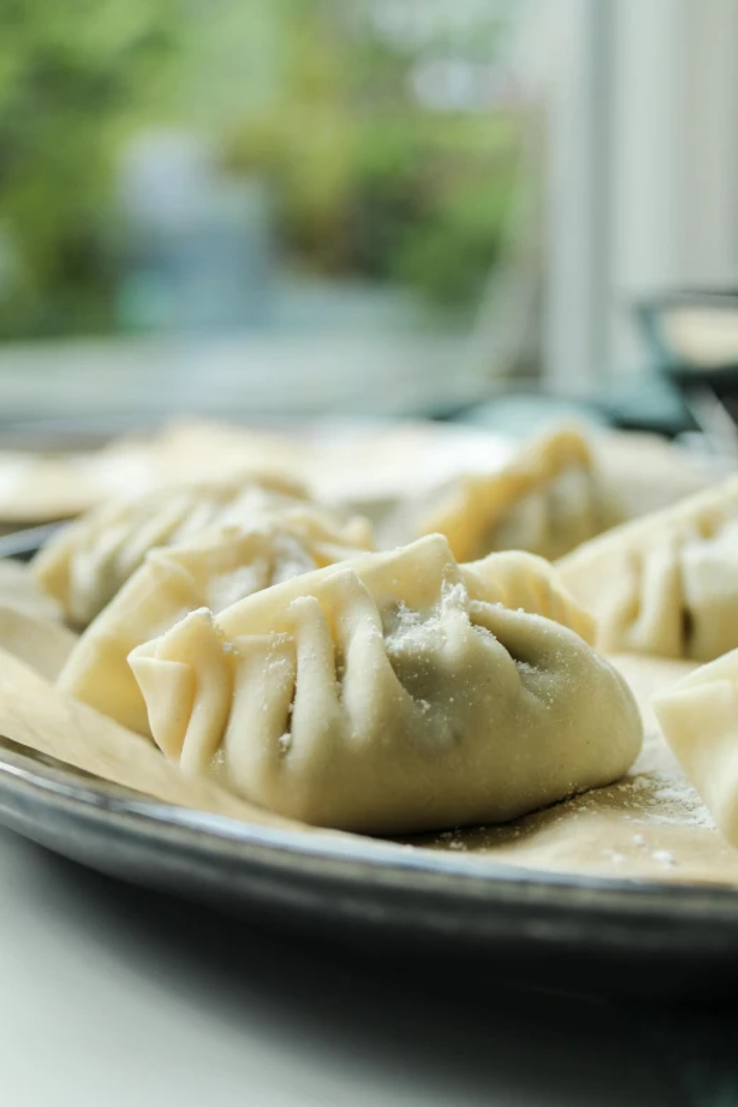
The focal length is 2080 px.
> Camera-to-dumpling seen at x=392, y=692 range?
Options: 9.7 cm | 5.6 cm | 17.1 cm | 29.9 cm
29.9 cm
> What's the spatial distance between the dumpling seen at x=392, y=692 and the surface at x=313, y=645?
1.7 cm
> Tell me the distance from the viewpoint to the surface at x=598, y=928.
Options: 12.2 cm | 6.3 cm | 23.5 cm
23.5 cm
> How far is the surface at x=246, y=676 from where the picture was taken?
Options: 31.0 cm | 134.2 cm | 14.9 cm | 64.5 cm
31.0 cm
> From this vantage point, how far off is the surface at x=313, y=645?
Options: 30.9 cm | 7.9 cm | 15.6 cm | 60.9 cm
30.9 cm
